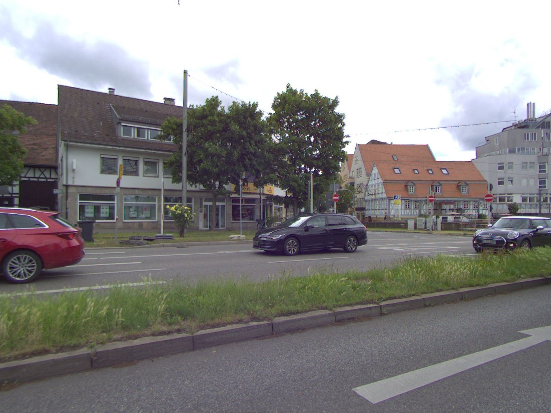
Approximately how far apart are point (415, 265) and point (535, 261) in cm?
395

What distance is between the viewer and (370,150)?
76567 mm

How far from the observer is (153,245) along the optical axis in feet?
44.8

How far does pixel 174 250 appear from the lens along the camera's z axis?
12338 mm

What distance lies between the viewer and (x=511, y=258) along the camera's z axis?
8640 mm

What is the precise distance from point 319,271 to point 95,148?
25.0 meters

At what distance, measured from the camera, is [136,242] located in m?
13.8

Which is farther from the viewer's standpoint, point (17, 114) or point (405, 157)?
point (405, 157)

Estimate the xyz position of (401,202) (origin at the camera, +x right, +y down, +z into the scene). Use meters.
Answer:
(21.38, -0.56, 58.98)

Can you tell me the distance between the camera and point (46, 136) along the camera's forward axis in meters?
37.8

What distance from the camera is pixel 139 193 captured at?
1110 inches

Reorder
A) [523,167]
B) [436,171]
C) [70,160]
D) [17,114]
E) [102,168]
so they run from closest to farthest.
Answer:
[17,114] < [70,160] < [102,168] < [436,171] < [523,167]

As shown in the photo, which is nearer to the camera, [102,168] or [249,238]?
[249,238]

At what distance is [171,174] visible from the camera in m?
23.8

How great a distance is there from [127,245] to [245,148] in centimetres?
1255

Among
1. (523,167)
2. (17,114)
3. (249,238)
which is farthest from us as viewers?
(523,167)

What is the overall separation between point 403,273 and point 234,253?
6133mm

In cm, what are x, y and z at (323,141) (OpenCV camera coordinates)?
(423, -557, 3042)

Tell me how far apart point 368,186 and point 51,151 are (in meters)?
52.5

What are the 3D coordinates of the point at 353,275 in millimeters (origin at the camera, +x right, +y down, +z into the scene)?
(1523, 1309, 6763)

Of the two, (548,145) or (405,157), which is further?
(548,145)

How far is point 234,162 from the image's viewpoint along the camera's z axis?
24214 millimetres

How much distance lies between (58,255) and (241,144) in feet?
61.9
